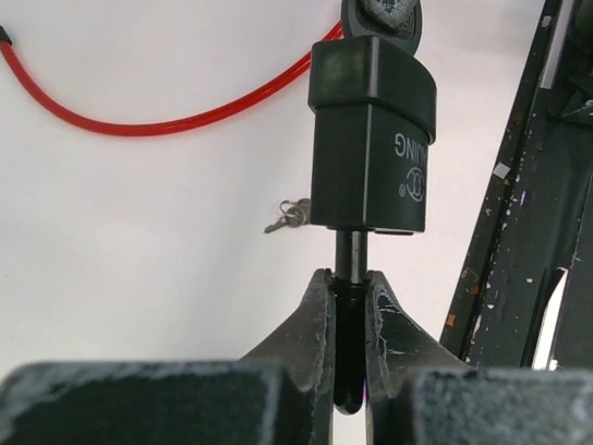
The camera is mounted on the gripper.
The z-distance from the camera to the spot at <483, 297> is 0.365 meters.
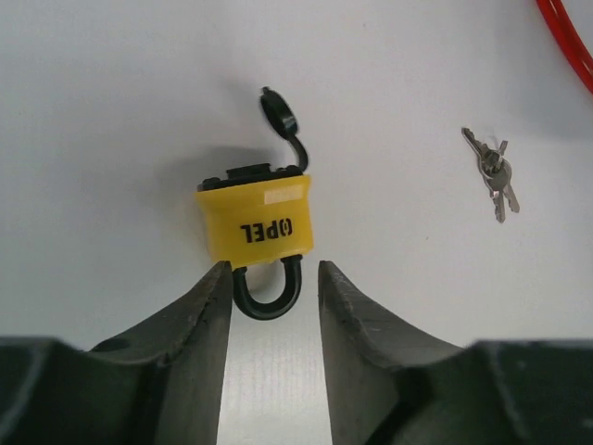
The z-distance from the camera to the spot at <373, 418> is 0.063 meters.
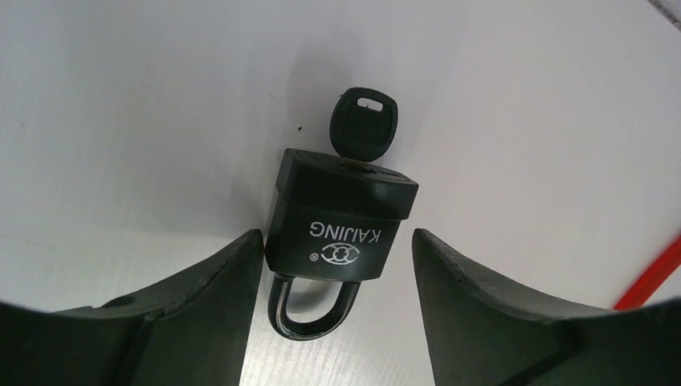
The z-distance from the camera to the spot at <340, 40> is 0.137 meters.
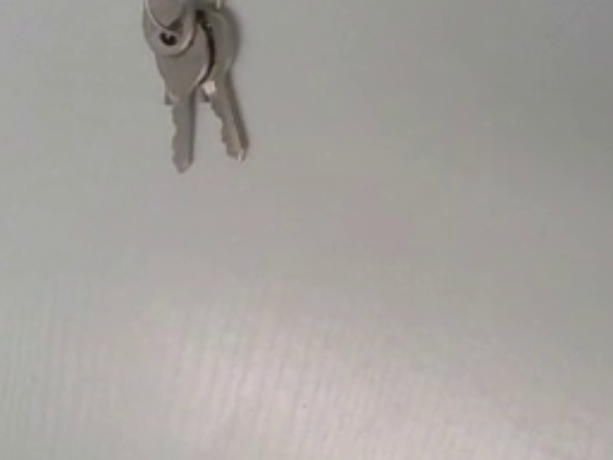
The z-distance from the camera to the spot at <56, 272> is 0.307 meters.
